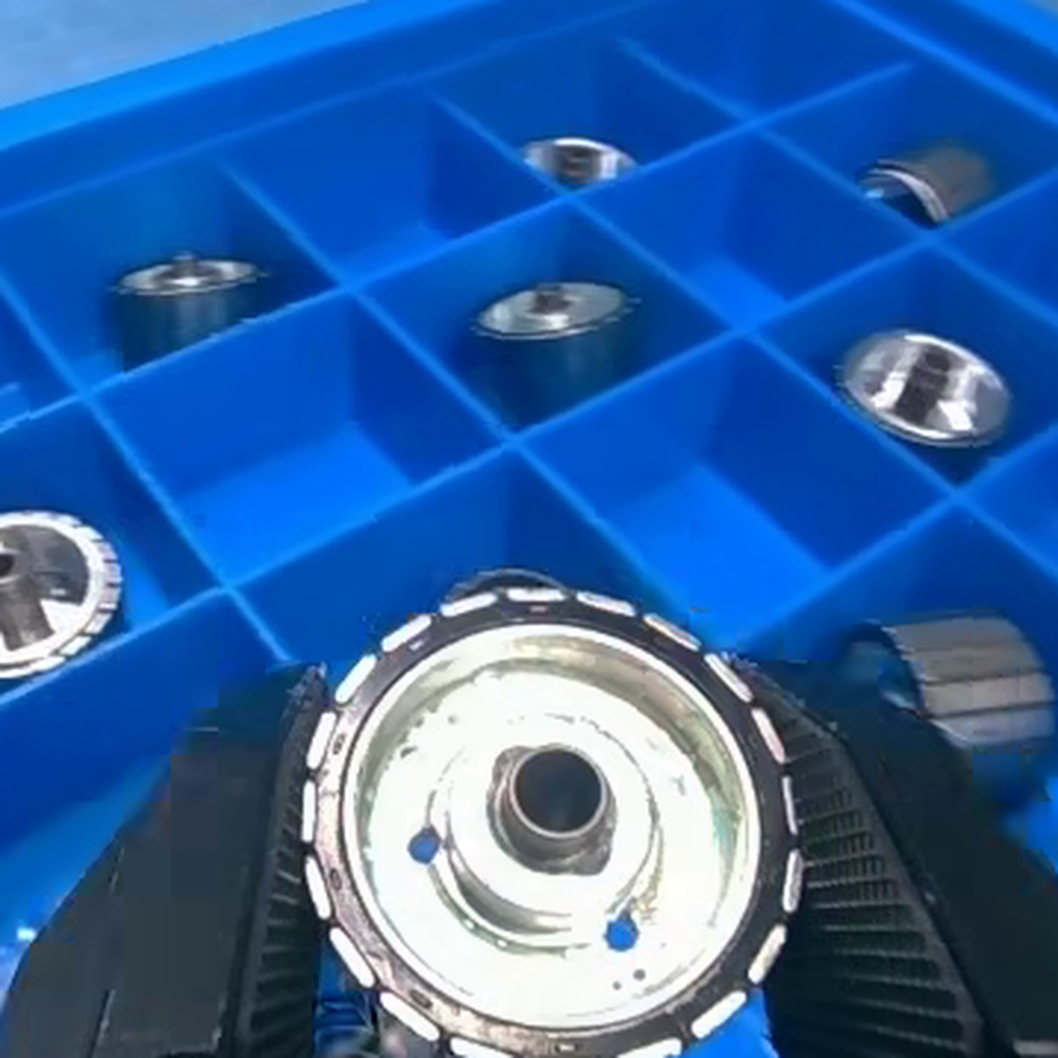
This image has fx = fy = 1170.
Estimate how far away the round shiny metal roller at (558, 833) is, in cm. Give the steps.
Actual size ~ 3.3 cm
Opposite edges: (311, 856), (786, 812)
Apparent size = sqrt((786 - 311)**2 + (856 - 812)**2) = 477 px
Depth = focal length * actual size / apparent size = 1170 * 3.3 / 477 = 8.1 cm
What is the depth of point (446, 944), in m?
0.078
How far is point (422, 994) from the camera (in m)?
0.075
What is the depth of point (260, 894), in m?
0.069
